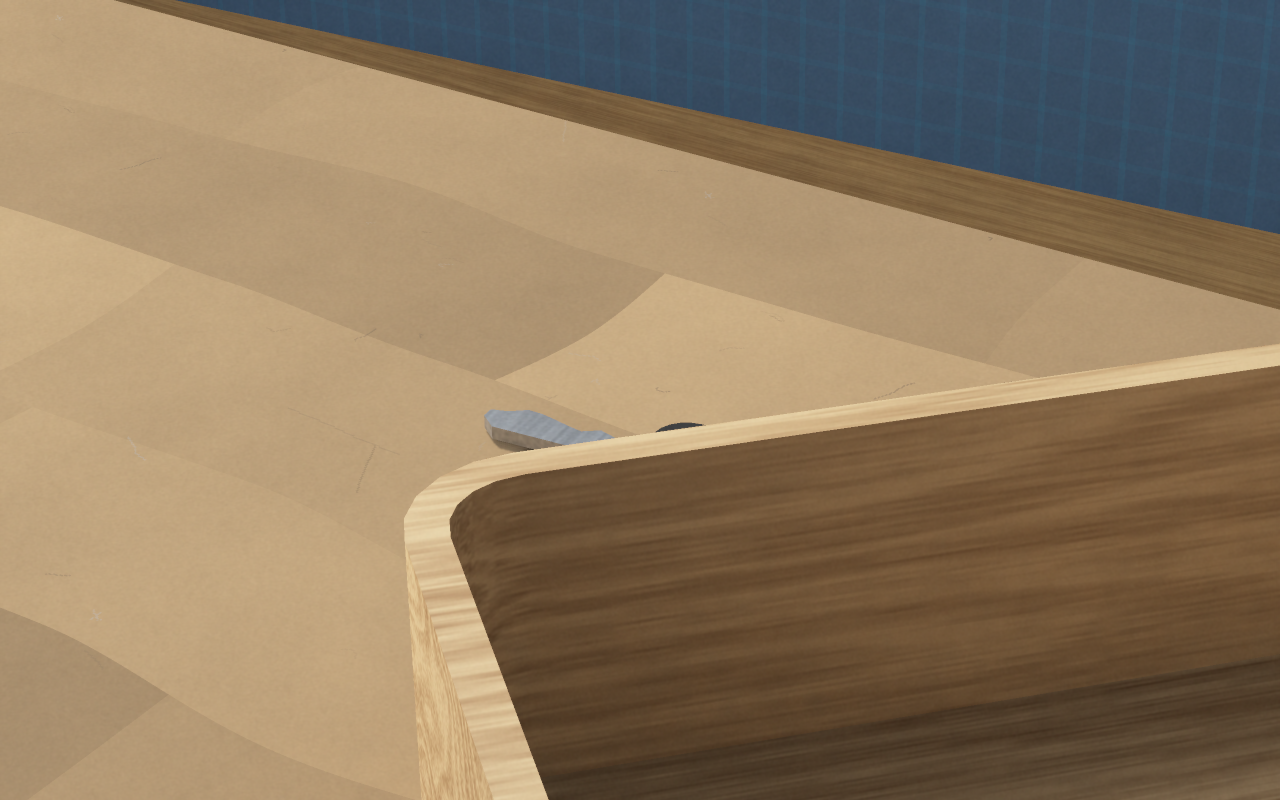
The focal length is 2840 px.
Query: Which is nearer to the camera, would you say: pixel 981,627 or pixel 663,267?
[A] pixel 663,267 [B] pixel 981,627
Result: [B]
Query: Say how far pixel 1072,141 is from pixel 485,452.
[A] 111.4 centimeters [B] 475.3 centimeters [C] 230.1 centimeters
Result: [C]
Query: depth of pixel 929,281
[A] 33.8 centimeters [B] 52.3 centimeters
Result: [B]
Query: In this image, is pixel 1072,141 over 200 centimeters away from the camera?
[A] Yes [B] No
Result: [A]
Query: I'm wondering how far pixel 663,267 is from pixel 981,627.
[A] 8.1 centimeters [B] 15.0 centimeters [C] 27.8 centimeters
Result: [B]
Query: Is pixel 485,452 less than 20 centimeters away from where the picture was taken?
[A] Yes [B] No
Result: [B]
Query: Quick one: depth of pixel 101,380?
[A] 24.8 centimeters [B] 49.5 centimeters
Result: [B]
